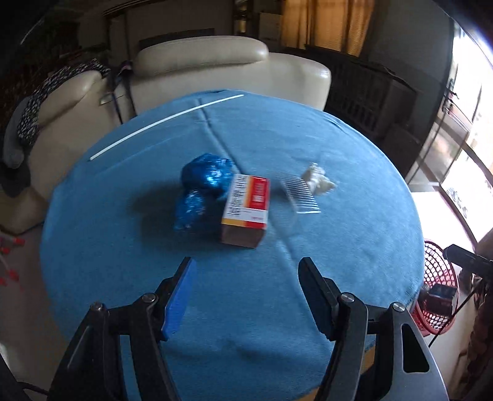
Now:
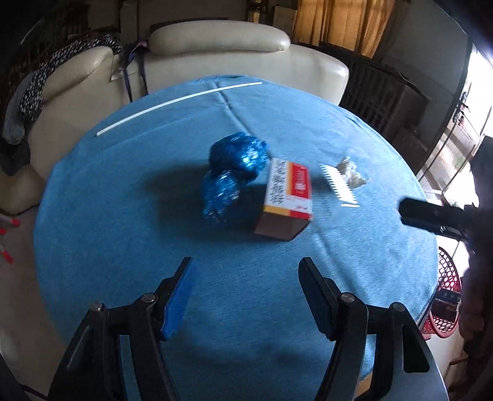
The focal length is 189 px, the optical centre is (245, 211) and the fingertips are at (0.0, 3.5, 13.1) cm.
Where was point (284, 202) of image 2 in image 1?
[240, 214]
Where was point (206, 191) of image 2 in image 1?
[177, 209]
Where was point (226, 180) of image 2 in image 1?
[193, 198]
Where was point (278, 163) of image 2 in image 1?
[240, 178]
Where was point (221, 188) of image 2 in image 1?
[189, 205]
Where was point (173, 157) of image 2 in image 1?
[155, 178]
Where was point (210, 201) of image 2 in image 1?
[181, 217]
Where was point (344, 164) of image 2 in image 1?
[310, 171]
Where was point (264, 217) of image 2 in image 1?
[226, 228]
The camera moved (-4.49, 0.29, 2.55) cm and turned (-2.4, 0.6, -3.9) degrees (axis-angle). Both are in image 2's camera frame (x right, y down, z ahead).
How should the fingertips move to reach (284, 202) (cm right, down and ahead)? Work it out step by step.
In image 1: (240, 214)
Lens distortion: small
With the camera's turn undone = (240, 214) rotated by (2.4, -0.6, 3.9) degrees = (238, 206)
Shift in x = 238 - 284 = -46 px
Pixels from centre = 238 - 245 = -7 px
Depth = (focal length * move right - pixels from centre * move ahead) / shift = (189 * (-4.49) - (-7) * 2.55) / (-46) = (-848.61 - (-17.85)) / (-46) = -830.76 / (-46) = 18.1 cm
Right of the camera = (x - centre x) * depth / focal length = (284 - 245) * 18.1 / 189 = 3.7 cm
Down from the camera = (y - centre y) * depth / focal length = (202 - 211) * 18.1 / 189 = -0.9 cm
Offset = (right, down, depth) - fingertips = (3.7, -0.9, 18.1) - (0.0, 3.5, 13.1) = (3.7, -4.4, 5.0) cm
Is that point where the fingertips would close? no
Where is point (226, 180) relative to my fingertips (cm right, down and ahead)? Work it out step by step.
In image 1: (193, 198)
Lens distortion: small
With the camera's turn undone = (193, 198) rotated by (2.4, -0.6, 3.9) degrees = (192, 186)
Shift in x = 192 - 226 = -34 px
Pixels from centre = 192 - 245 = -53 px
Depth = (focal length * move right - pixels from centre * move ahead) / shift = (189 * (-4.49) - (-53) * 2.55) / (-34) = (-848.61 - (-135.15)) / (-34) = -713.46 / (-34) = 21.0 cm
Right of the camera = (x - centre x) * depth / focal length = (226 - 245) * 21.0 / 189 = -2.1 cm
Down from the camera = (y - centre y) * depth / focal length = (180 - 211) * 21.0 / 189 = -3.4 cm
Offset = (right, down, depth) - fingertips = (-2.1, -3.4, 21.0) - (0.0, 3.5, 13.1) = (-2.1, -6.9, 7.9) cm
Is that point where the fingertips would close? no
